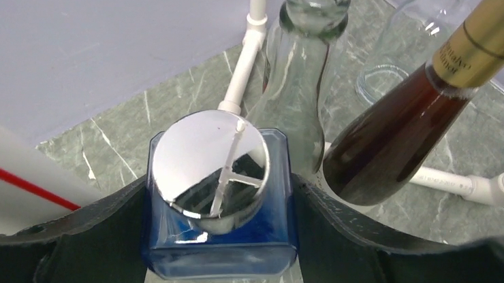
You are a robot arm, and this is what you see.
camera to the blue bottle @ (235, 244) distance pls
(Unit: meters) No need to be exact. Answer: About 0.11 m
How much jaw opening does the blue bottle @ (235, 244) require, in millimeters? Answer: About 58 mm
